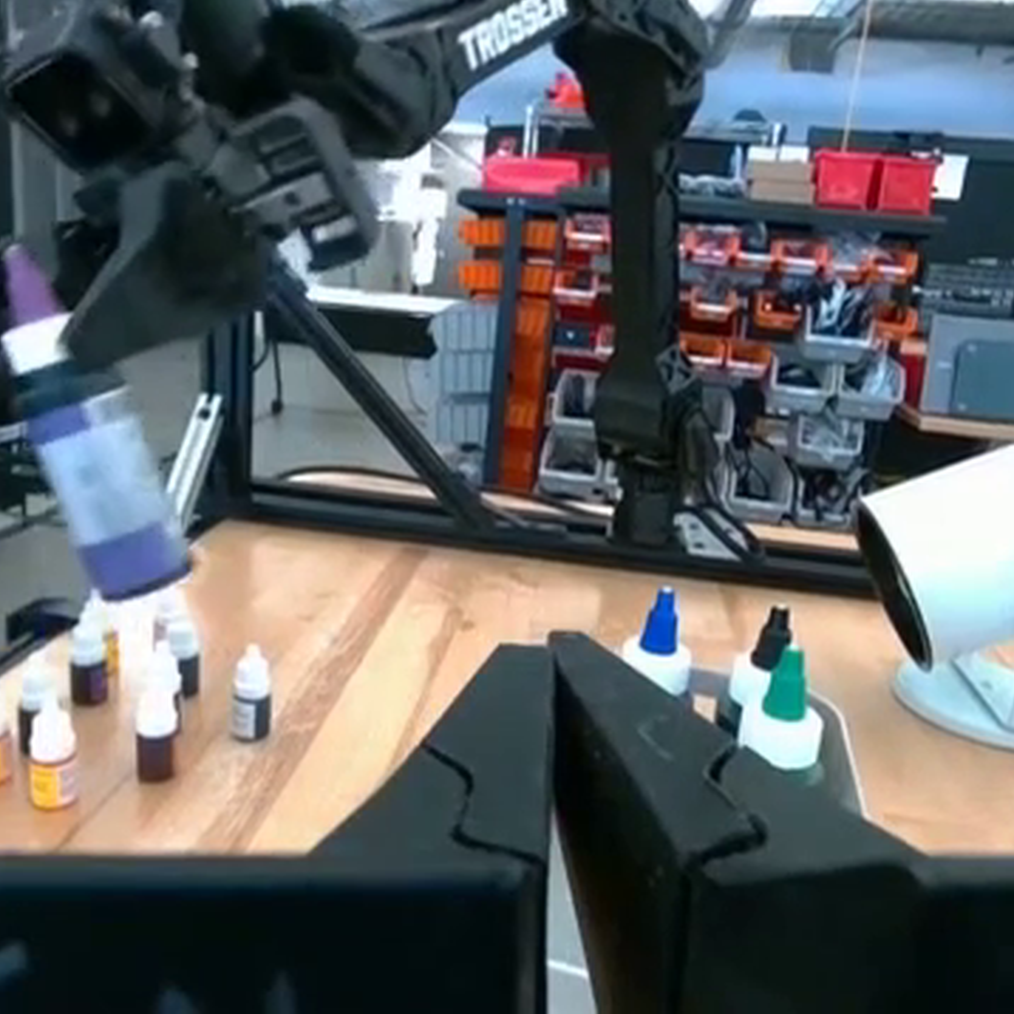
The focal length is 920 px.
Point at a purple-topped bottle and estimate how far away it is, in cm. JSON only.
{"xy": [97, 463], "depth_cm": 29.9}
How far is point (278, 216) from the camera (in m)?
0.32
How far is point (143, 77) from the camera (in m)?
0.34
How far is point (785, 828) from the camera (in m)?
0.06
